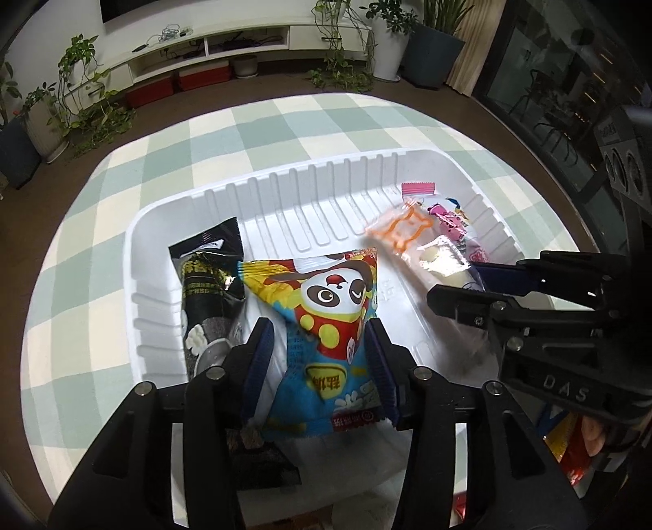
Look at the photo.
Question: I need to know which is nearer the camera, the pink cartoon packet at pixel (444,215) or the black snack pack at pixel (212,277).
Answer: black snack pack

Question: Between the pink cartoon packet at pixel (444,215) and pixel (108,243), what's the distance in centimetres?
Answer: 25.9

Question: Compare the depth of the white ribbed tray at pixel (326,191) and the colourful panda snack bag at pixel (329,322); which is closer to the camera?
Answer: colourful panda snack bag

Question: How much greater is the camera distance to pixel (131,99) than to pixel (346,346) in centimetres?
Answer: 93.3

Question: What is the depth value of pixel (299,221) in centimetres?
Answer: 17.2

